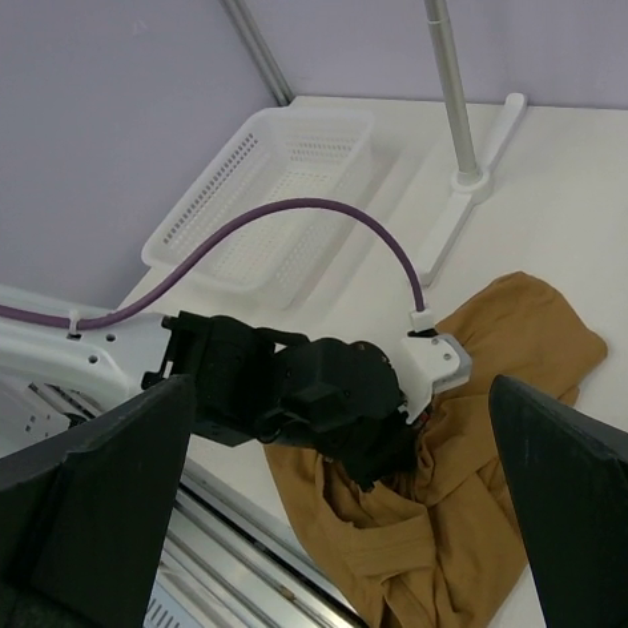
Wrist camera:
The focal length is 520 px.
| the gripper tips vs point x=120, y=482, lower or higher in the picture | higher |
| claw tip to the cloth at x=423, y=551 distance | 14.6 inches |
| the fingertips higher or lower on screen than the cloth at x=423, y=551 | higher |
